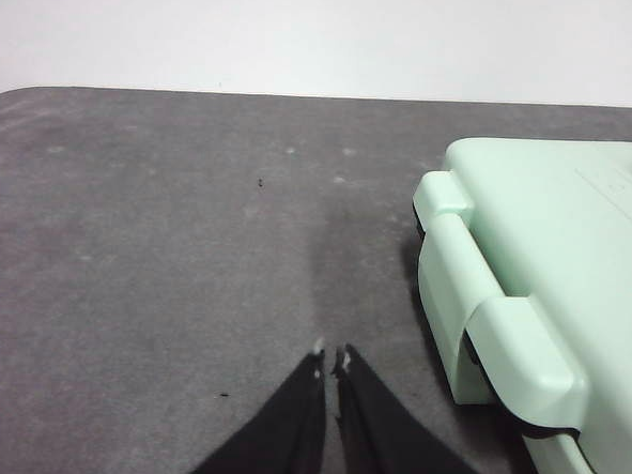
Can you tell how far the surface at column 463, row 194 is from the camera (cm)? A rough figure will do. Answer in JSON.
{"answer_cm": 28}
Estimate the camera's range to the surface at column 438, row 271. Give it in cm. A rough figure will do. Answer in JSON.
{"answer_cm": 26}
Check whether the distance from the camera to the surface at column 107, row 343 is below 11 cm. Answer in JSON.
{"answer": false}
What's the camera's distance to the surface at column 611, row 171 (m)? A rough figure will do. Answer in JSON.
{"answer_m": 0.30}
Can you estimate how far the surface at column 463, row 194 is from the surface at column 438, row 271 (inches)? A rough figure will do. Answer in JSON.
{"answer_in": 2}
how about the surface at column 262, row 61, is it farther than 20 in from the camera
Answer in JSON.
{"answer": true}
